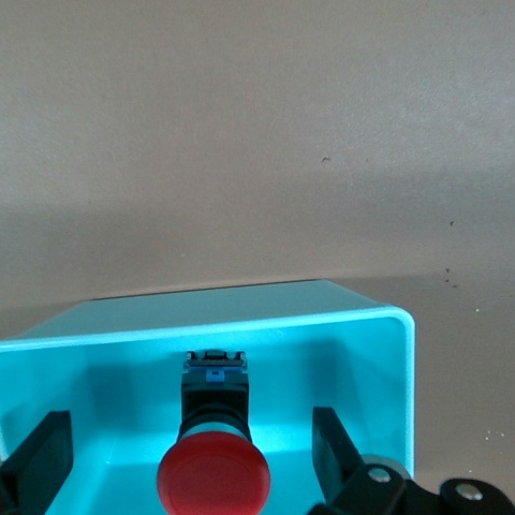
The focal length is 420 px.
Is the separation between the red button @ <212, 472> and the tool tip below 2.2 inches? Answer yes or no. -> Yes.
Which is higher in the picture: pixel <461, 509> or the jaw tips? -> The jaw tips.
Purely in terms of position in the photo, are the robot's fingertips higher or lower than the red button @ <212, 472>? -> Higher.
